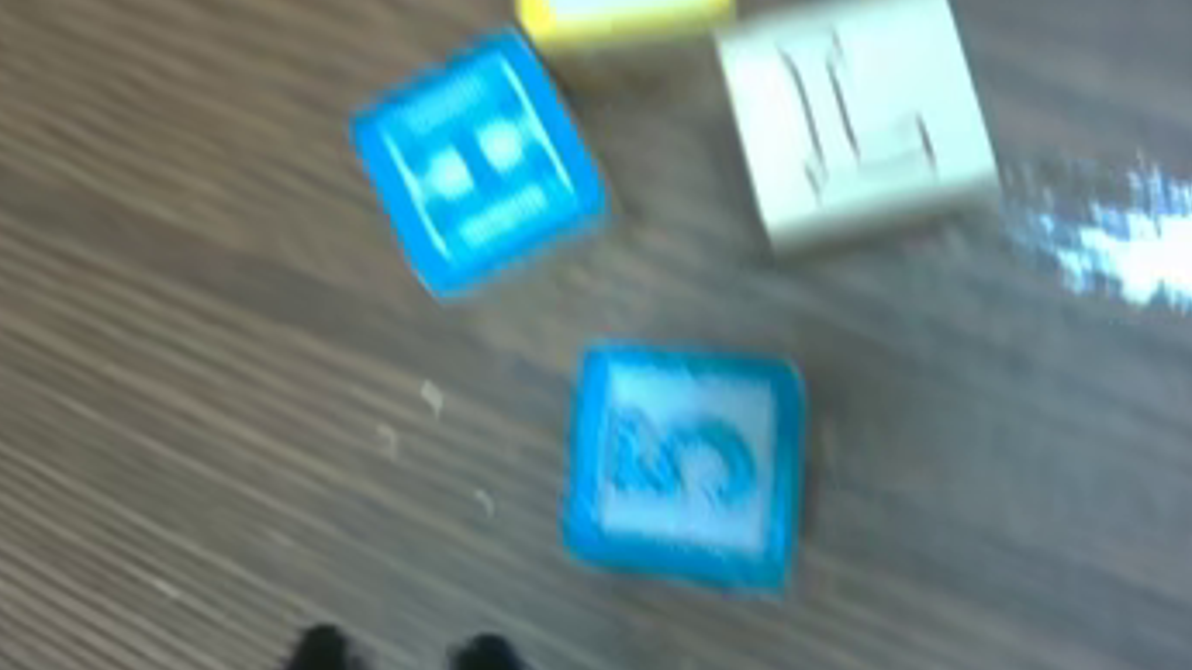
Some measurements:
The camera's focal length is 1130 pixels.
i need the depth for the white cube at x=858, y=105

Approximately 15.1 cm.

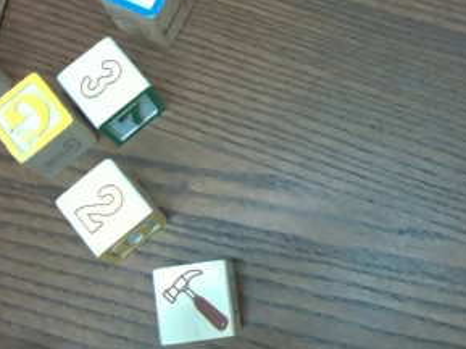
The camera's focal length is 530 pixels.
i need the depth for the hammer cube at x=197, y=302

Approximately 20.7 cm.

